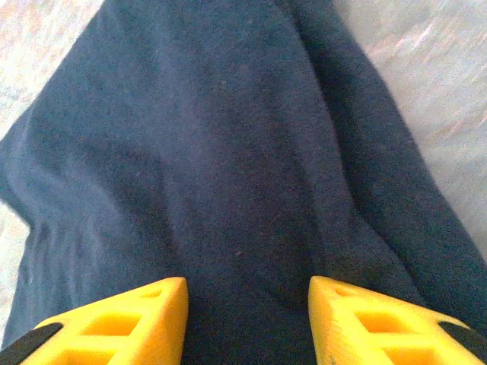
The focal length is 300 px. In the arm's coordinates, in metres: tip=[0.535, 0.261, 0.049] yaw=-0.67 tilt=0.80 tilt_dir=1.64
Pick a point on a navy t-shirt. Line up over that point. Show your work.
Navy t-shirt: at (218, 144)
Spot straight below the gripper: (252, 290)
Offset right in the image ≈ -0.012 m
Offset up in the image ≈ 0.049 m
Image right, in the arm's axes = (cos(yaw), sin(yaw)) = (cos(-0.67), sin(-0.67)) = (0.784, -0.621)
Image up, in the arm's axes = (-sin(yaw), cos(yaw)) = (0.621, 0.784)
Move = offset right · image right + offset up · image up = -0.012 · (0.784, -0.621) + 0.049 · (0.621, 0.784) = (0.021, 0.046) m
Target = tip + move = (0.535, 0.261) + (0.021, 0.046) = (0.556, 0.307) m
Distance to move = √(0.021² + 0.046²) = 0.051 m
Lined up before moving (within 0.02 m)? 0.051 ≥ 0.02, so no
